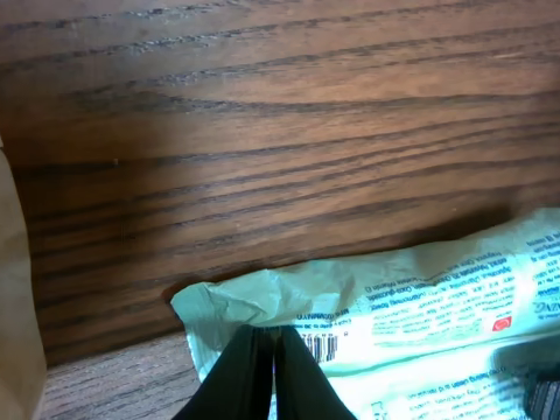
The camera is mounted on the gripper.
In this image, the depth of pixel column 119, row 196 is roughly 3 inches.
By my estimate, pixel column 160, row 272 is 4 inches from the camera.
The range from the camera to pixel column 170, row 270 is 4 inches.
The estimated depth of pixel column 394, row 218 from the camera is 5 inches.
The barcode at column 328, row 345 lies at roughly 4 inches from the camera.
From where the picture was taken, the packet at column 442, row 291 is about 4 inches away.
